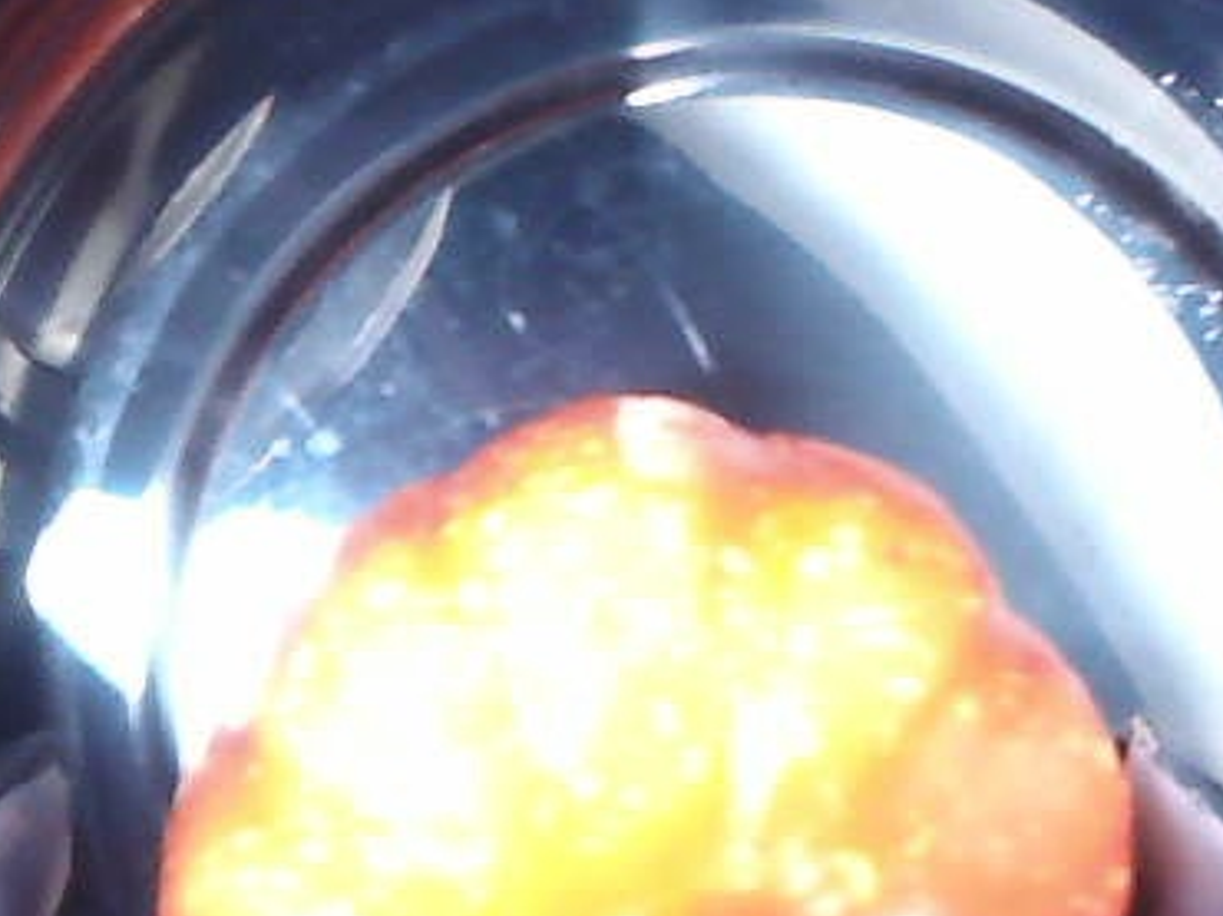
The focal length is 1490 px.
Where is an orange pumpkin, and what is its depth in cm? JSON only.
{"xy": [636, 825], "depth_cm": 9.8}
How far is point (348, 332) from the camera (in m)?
0.16
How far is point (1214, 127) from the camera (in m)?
0.15
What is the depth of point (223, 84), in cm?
14.6
